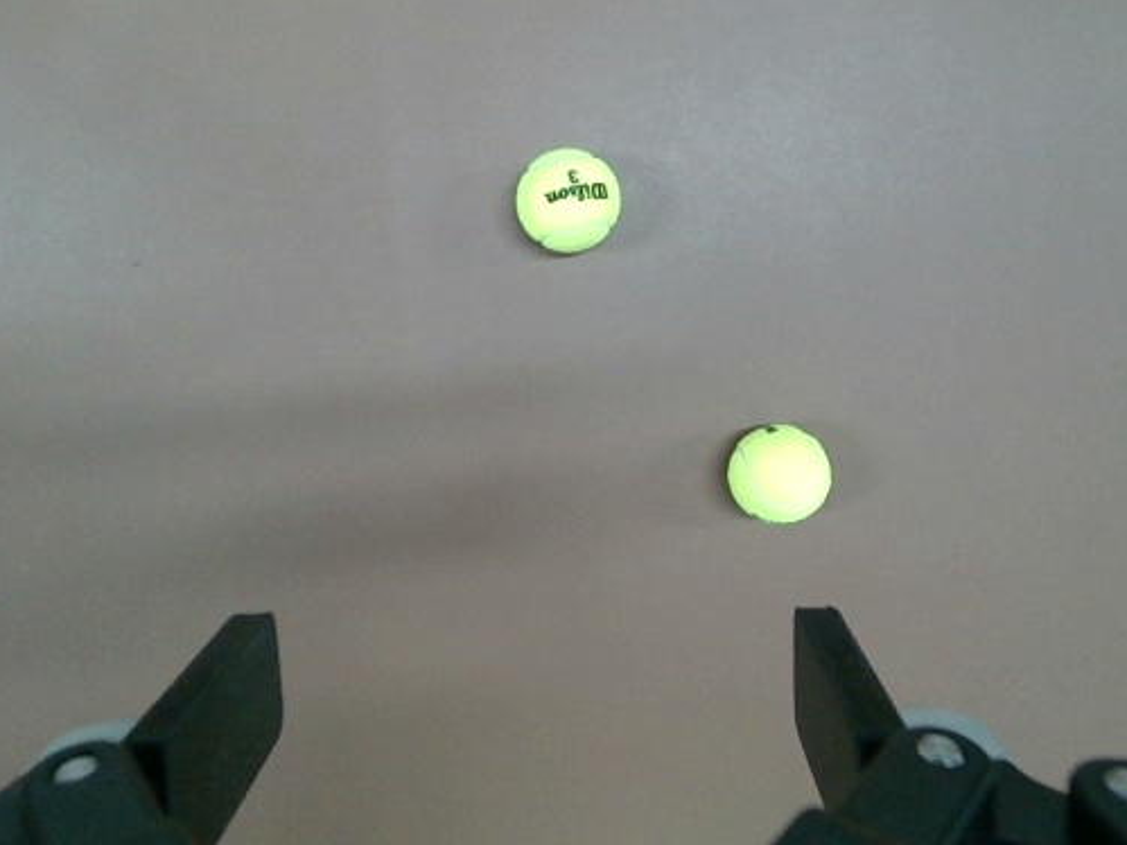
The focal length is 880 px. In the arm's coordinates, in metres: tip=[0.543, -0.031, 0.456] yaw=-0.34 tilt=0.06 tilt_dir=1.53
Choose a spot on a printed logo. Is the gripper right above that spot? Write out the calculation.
Printed logo: at (570, 202)
Spot straight below the gripper: (585, 354)
Gap right in the image ≈ -0.008 m
Gap up in the image ≈ 0.103 m
Image right, in the arm's axes = (cos(yaw), sin(yaw)) = (cos(-0.34), sin(-0.34)) = (0.943, -0.333)
Image up, in the arm's axes = (-sin(yaw), cos(yaw)) = (0.333, 0.943)
Move = gap right · image right + gap up · image up = -0.008 · (0.943, -0.333) + 0.103 · (0.333, 0.943) = (0.027, 0.100) m
Target = tip + move = (0.543, -0.031) + (0.027, 0.100) = (0.570, 0.069) m
Distance to move = √(0.027² + 0.100²) = 0.104 m
Lined up (within 0.02 m)? 0.104 ≥ 0.02, so no
